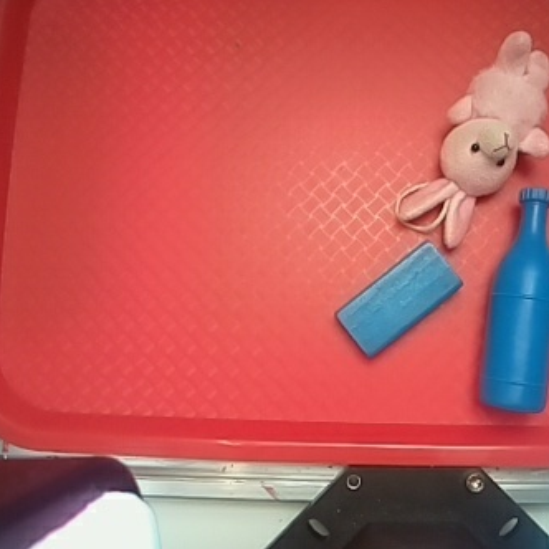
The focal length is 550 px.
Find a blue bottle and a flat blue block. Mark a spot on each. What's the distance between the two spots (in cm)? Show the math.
Blue bottle: pixel (521, 303), depth ≈ 26.3 cm
Flat blue block: pixel (397, 300), depth ≈ 27.9 cm
Difference in the image plane ≈ 5.8 cm
Depth difference = 27.9 − 26.3 = 1.6 cm
Straight-line distance = √(difference in the image plane² + depth difference²) = √(5.8² + 1.6²) = 6.0 cm
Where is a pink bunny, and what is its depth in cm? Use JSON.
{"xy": [488, 139], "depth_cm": 27.1}
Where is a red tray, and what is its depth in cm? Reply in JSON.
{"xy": [164, 222], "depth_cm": 30.3}
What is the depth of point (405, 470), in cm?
27.4
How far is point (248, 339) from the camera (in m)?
0.295
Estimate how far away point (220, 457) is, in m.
0.276
